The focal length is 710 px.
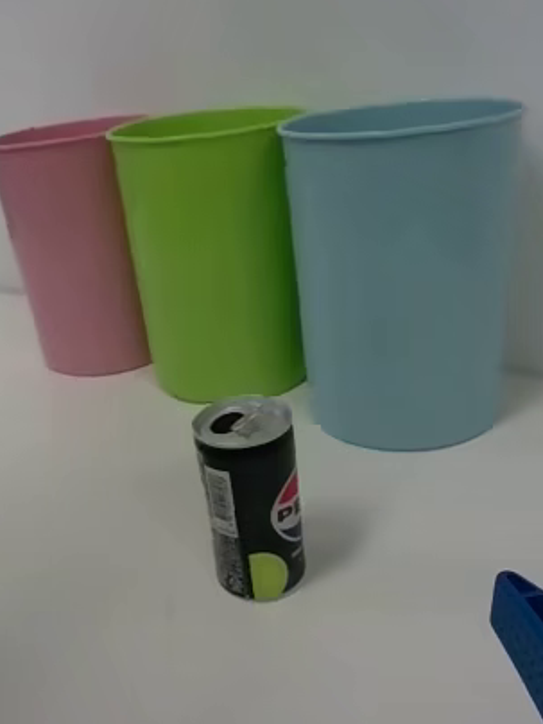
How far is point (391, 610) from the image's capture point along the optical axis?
1.224 feet

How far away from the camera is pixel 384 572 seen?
400 mm

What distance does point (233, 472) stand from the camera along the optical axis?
1.152ft

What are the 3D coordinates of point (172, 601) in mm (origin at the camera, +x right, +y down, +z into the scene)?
(-56, 136, 391)

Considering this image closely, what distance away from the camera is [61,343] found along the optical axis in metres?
0.673

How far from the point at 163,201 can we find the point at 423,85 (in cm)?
22.0

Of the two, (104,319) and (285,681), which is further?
(104,319)

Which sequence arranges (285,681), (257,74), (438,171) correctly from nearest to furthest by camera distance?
(285,681) → (438,171) → (257,74)

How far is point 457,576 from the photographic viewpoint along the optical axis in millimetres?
392

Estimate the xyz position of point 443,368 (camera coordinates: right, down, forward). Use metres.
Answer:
(0.116, 0.005, 0.487)

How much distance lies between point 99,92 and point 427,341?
0.459m

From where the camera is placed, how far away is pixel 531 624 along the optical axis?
12.5cm

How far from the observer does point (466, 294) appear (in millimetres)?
467

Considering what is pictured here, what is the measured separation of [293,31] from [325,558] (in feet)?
1.410

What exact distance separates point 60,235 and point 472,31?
0.364 metres

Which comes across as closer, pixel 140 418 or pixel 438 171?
pixel 438 171

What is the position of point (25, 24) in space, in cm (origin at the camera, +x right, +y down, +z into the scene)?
(-25.8, -35.4, 73.9)

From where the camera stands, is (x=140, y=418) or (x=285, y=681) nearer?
(x=285, y=681)

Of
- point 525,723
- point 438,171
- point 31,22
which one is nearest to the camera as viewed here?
point 525,723

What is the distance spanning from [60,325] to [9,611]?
1.076 feet

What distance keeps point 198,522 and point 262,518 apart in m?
0.105

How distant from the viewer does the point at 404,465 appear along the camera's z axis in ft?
1.631

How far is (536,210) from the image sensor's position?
0.554 m
